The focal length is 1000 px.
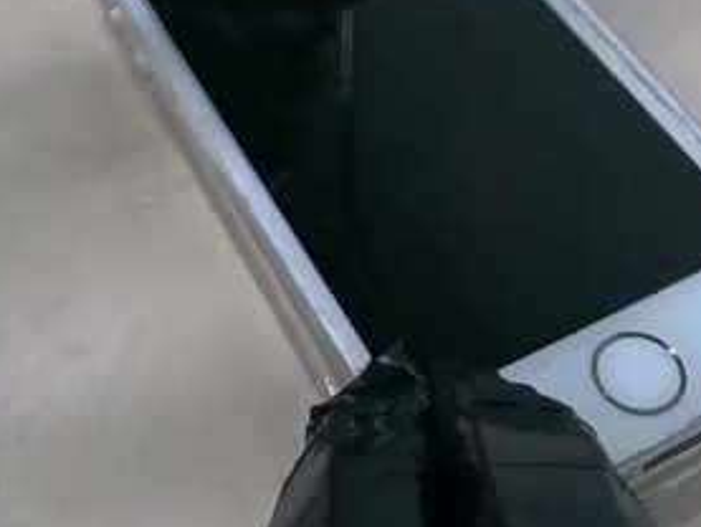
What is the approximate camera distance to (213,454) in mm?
115

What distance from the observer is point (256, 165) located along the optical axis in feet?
0.425

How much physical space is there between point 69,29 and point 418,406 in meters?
0.089

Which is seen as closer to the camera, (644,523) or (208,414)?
(644,523)

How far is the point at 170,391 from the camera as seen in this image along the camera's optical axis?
0.390ft

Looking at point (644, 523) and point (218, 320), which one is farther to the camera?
point (218, 320)

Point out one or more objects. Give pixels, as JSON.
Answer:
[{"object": "white smartphone", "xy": [446, 148]}]

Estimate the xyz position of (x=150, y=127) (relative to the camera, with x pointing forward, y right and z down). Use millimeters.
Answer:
(137, -27, -18)

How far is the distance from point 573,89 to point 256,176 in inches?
1.69

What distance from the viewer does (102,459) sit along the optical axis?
11.4 centimetres

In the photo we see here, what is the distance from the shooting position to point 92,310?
0.124m

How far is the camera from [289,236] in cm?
12.4

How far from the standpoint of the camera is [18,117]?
0.139m

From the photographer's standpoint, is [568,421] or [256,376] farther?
[256,376]

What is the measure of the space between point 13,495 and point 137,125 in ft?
0.174

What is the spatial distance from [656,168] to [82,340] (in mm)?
75

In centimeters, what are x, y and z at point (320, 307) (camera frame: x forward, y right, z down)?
(11.9, -0.4, 0.5)

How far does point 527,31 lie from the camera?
139 millimetres
